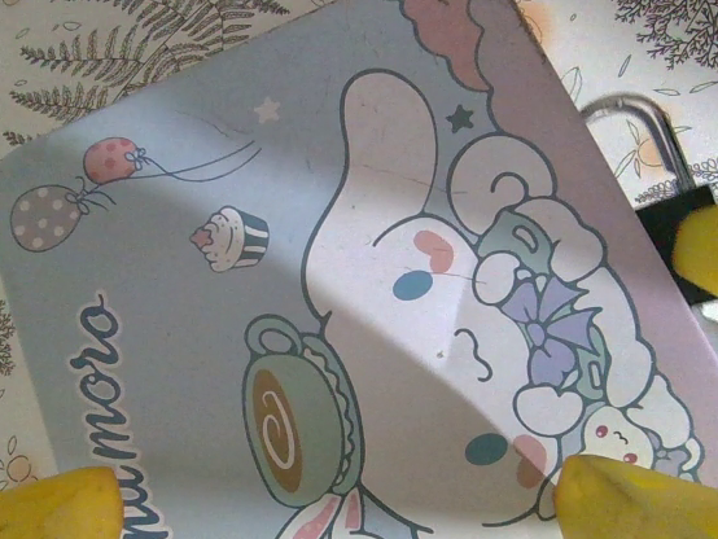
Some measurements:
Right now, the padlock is 10 cm from the gripper tips.
